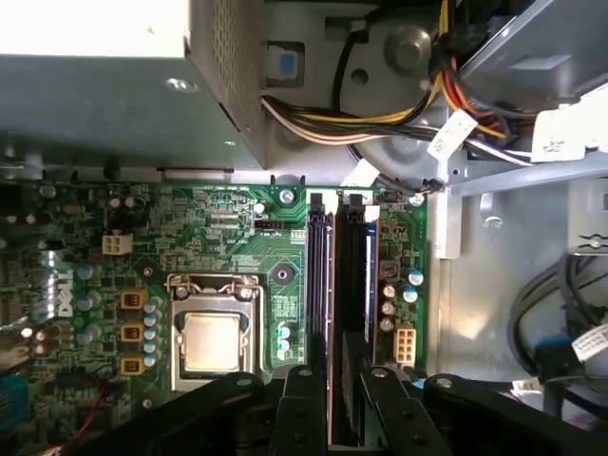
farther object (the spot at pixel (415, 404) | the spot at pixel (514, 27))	spot at pixel (514, 27)
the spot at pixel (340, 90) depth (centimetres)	21.6
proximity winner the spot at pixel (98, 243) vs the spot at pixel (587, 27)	spot at pixel (587, 27)
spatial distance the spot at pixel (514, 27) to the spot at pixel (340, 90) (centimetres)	10.1
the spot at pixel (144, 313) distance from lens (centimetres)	20.7
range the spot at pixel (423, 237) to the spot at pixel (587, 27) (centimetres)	11.6
